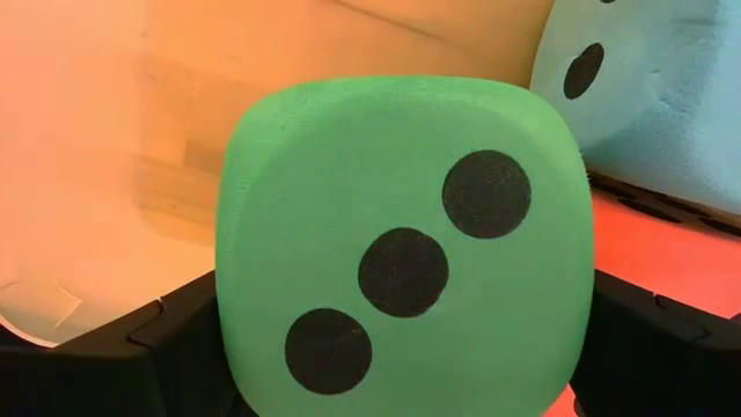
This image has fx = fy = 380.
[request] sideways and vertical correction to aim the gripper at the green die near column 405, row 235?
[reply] 4 mm to the left, then 25 mm up
